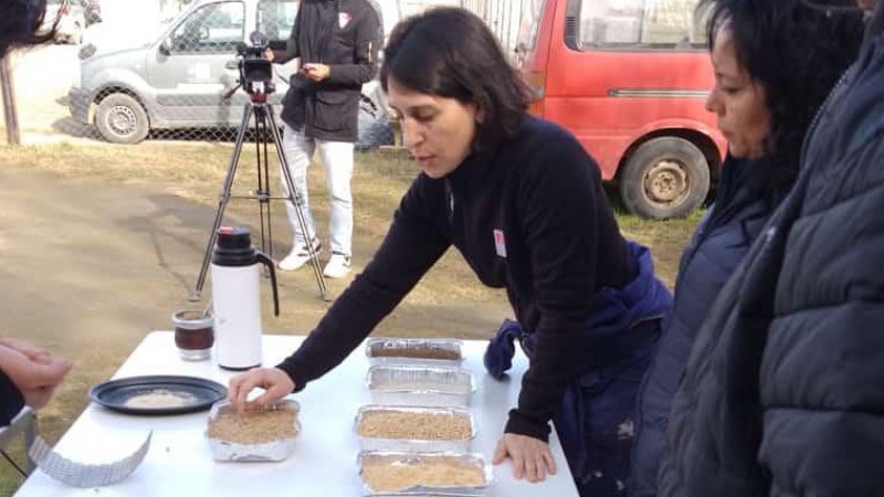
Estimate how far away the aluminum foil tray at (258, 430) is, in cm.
162.9
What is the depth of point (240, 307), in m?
2.02
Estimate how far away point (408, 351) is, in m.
2.11
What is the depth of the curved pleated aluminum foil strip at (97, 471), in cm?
159.9
